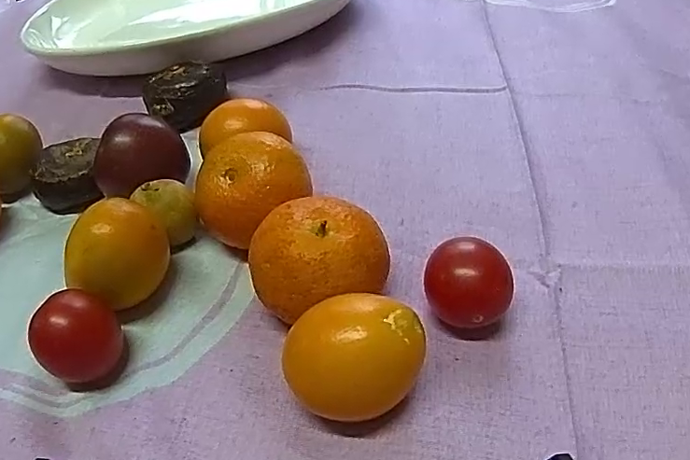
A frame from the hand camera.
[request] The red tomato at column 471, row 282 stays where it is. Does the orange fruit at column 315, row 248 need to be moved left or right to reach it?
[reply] right
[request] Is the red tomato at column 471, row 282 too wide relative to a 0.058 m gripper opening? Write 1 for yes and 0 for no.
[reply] 0
